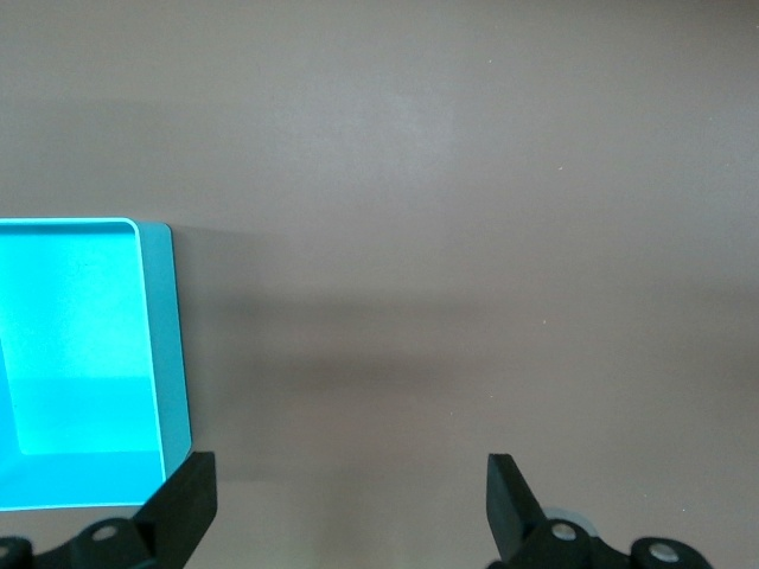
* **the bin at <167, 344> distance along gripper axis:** 37.1 cm
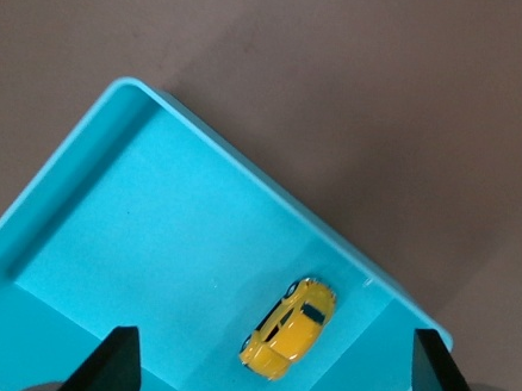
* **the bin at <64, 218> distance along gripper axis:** 22.8 cm
